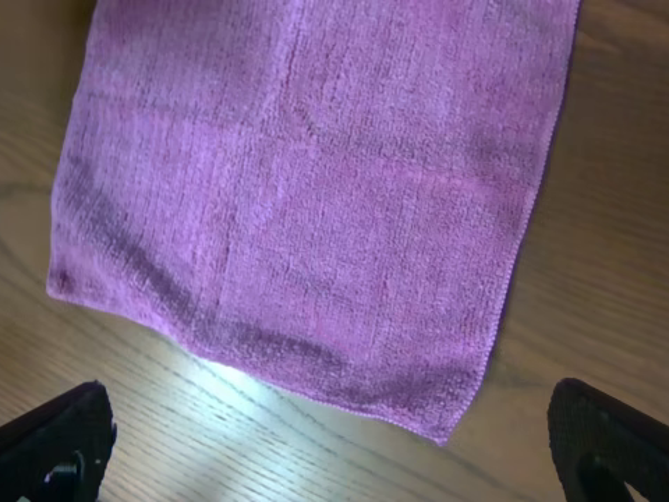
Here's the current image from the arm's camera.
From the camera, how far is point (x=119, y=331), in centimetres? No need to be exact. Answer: Roughly 31 cm
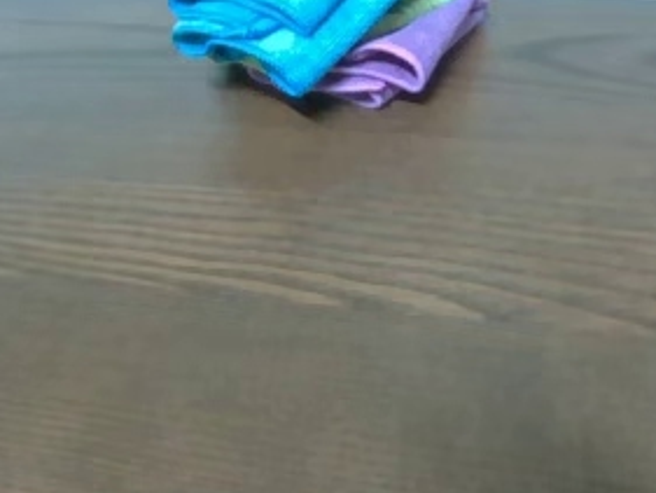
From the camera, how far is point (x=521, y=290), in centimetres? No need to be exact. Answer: Roughly 33 cm
